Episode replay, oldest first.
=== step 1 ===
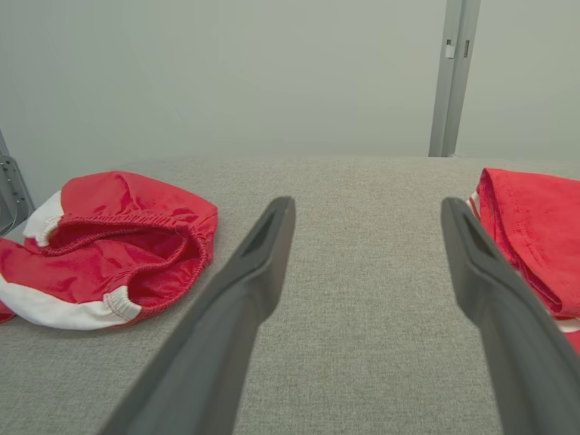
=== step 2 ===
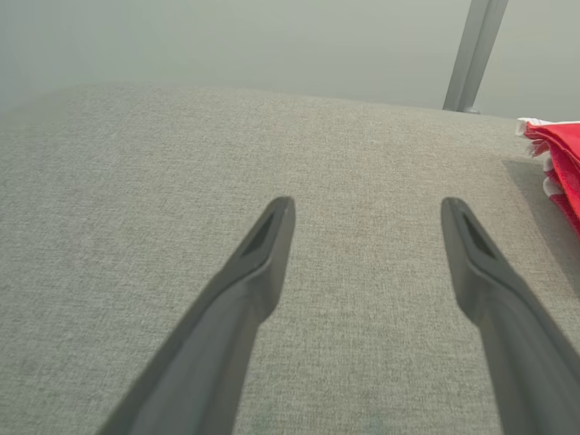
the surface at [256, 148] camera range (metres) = 0.315
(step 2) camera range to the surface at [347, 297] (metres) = 0.206
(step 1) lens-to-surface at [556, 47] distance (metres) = 0.673
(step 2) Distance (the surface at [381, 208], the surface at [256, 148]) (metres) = 0.120
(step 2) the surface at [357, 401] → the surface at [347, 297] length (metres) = 0.053
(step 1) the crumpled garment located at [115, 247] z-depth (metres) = 0.314
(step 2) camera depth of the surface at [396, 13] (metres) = 0.611
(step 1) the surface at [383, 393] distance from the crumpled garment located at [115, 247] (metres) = 0.226
